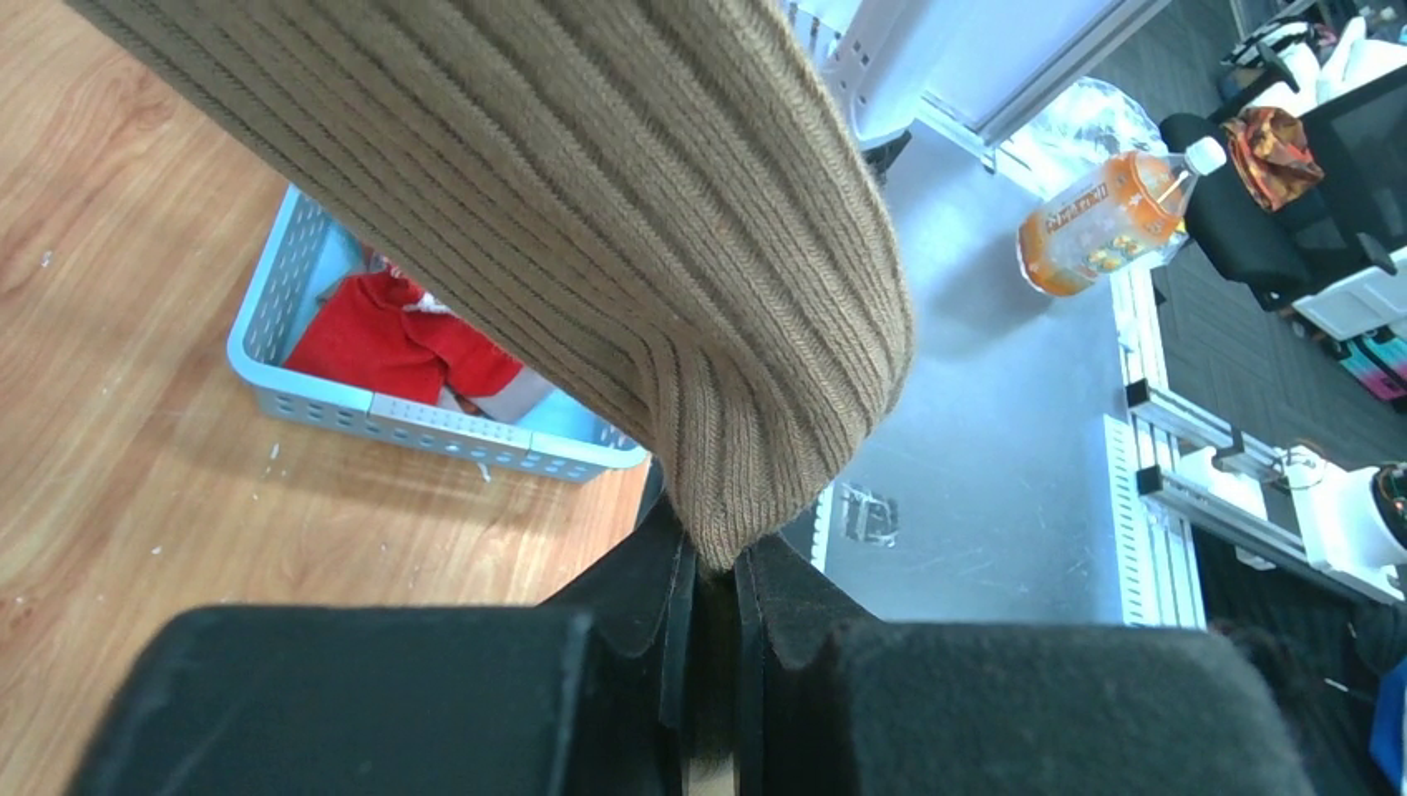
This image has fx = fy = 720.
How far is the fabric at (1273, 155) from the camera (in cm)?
218.9
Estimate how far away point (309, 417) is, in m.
0.39
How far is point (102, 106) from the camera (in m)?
0.41
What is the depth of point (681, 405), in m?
0.11
